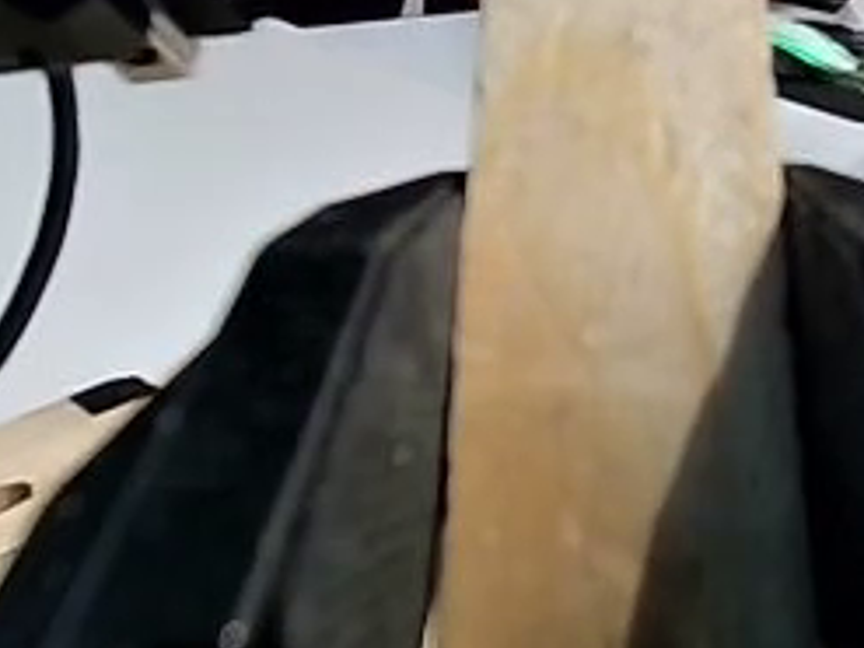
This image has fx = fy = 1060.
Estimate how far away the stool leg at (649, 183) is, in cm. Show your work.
True size: about 2.6 cm
Edges: (466, 183), (781, 183)
Apparent size = 781 - 466 = 315 px
Distance from the camera = focal length * true size / apparent size = 1060 * 2.6 / 315 = 8.7 cm
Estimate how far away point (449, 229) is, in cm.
8.2
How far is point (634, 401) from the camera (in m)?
0.078
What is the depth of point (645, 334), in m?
0.080
